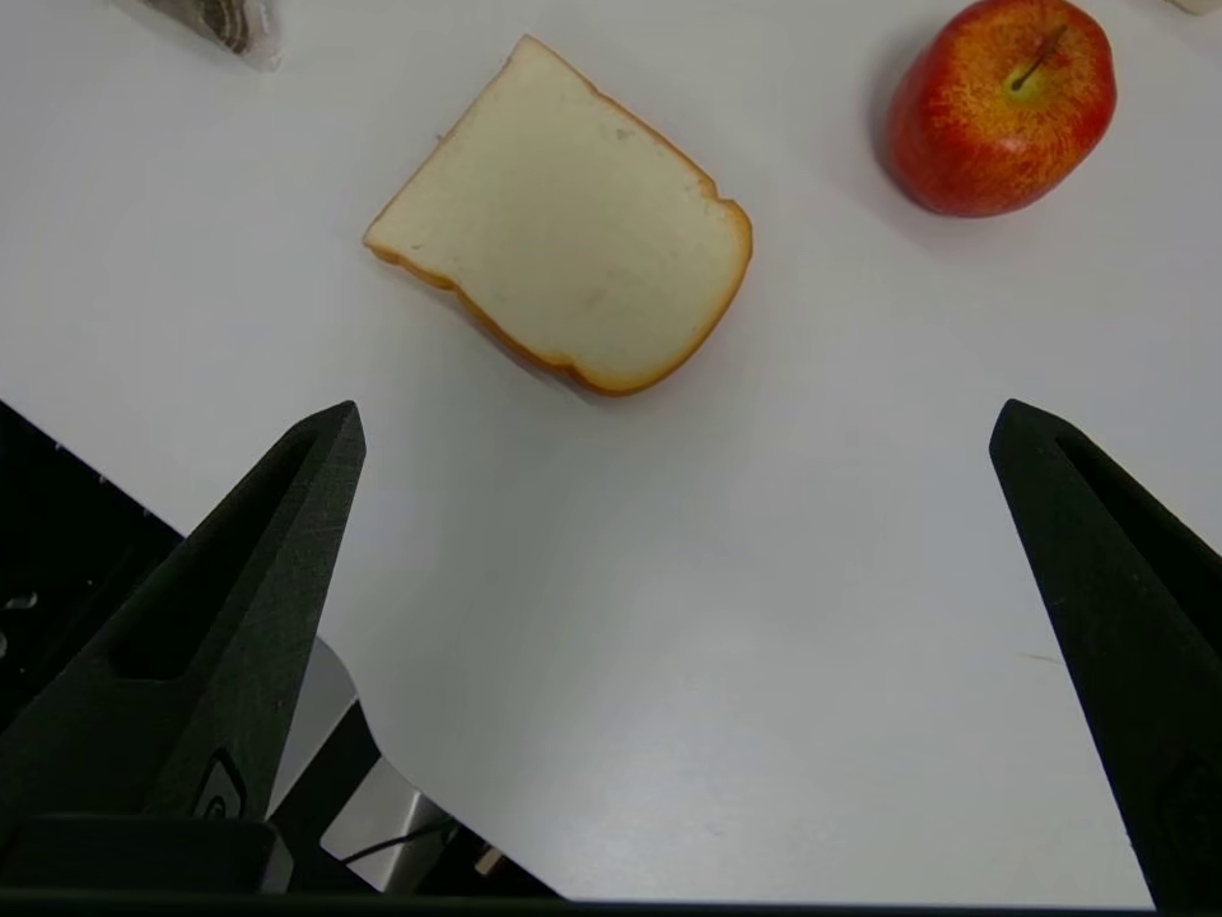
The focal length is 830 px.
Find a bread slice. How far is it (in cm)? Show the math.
Location: (554, 218)
Endpoints: (444, 138), (704, 338)
Size in the image = sqrt((704 - 444)^2 + (338 - 138)^2) = 328 px
Actual size: about 13.2 cm
Distance from the camera = focal length * actual size / size in the image = 830 * 13.2 / 328 = 33.4 cm
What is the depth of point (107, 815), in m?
0.06
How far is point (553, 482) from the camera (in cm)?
34.0
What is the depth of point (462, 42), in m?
0.36
